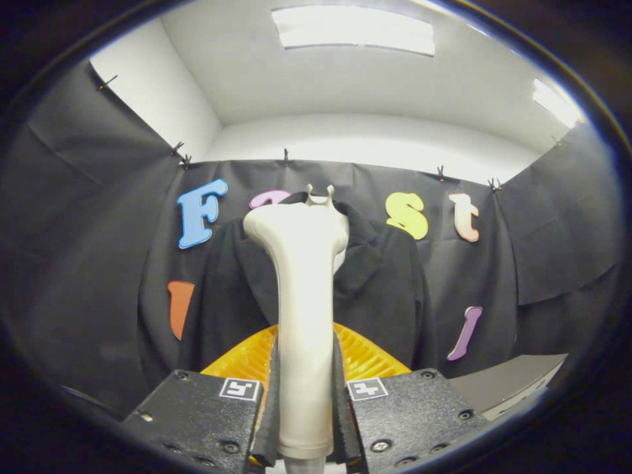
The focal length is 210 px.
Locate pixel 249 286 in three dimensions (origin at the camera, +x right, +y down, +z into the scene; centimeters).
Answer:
(-10.7, 9.2, 32.2)

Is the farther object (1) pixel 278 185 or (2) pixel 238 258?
(1) pixel 278 185

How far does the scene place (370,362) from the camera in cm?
8.5

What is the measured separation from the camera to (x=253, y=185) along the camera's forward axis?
0.953m

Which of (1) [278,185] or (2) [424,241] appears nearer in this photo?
(2) [424,241]

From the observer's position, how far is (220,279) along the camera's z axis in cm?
33.7

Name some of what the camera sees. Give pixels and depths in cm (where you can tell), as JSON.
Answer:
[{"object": "dark jacket", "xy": [382, 283], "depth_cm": 33.4}, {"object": "garment steamer", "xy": [303, 316], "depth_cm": 10.8}, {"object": "hanger", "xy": [320, 195]}]

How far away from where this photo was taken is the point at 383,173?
957 mm

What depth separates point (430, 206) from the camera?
87.6cm

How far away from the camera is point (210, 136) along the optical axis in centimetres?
180.9

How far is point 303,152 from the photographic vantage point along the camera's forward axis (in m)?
1.534

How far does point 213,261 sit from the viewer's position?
0.361 meters

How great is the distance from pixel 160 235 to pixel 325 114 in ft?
6.270

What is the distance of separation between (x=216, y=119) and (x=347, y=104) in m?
1.435

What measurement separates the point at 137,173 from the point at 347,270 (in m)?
0.953

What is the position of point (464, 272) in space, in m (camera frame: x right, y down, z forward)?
(0.651, 0.176, 0.746)

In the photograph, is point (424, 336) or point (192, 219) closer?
point (424, 336)

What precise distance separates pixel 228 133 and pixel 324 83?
3.709 feet
